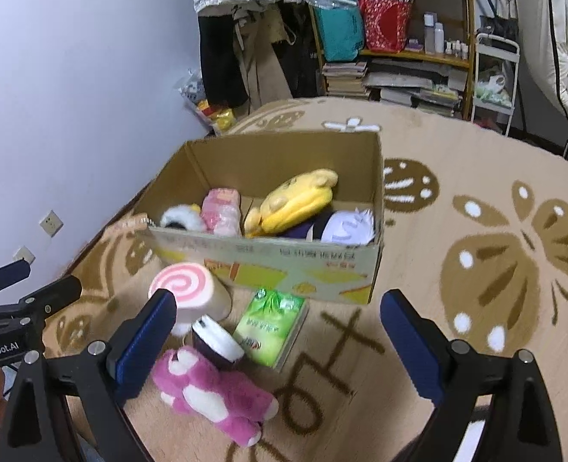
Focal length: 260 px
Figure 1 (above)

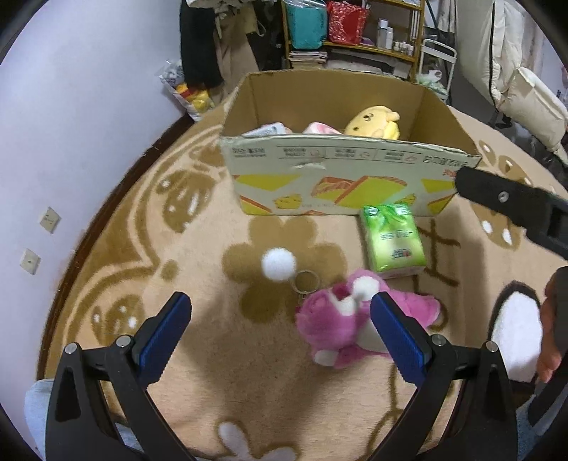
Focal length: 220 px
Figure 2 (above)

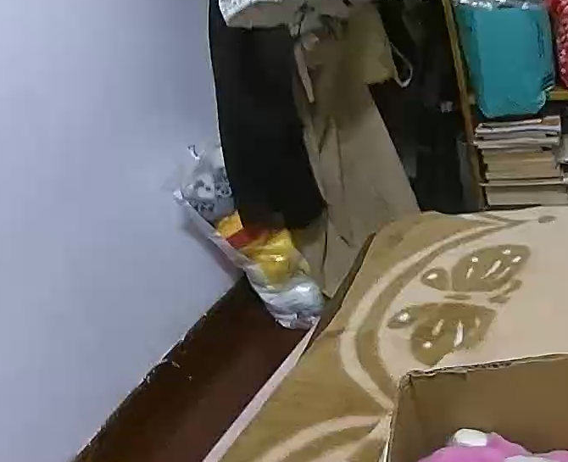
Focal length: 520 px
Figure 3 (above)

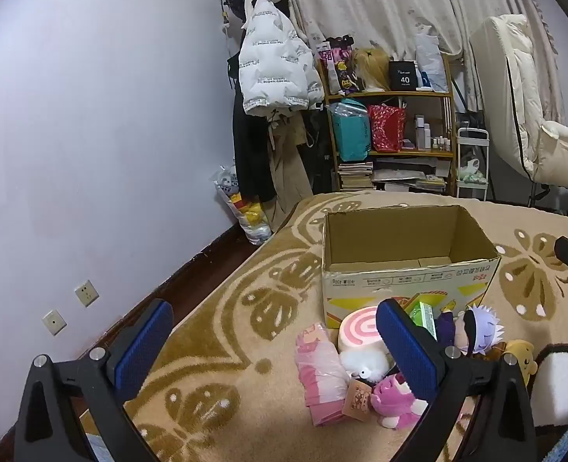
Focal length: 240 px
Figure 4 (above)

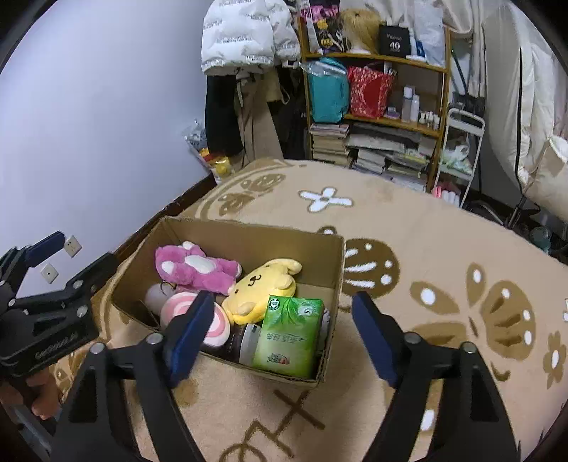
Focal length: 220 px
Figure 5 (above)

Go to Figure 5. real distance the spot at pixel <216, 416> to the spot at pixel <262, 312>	15.0cm
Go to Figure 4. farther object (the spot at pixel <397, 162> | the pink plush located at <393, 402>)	the spot at pixel <397, 162>
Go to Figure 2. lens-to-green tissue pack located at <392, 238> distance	18.6cm
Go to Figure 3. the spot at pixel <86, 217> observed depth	105.9cm
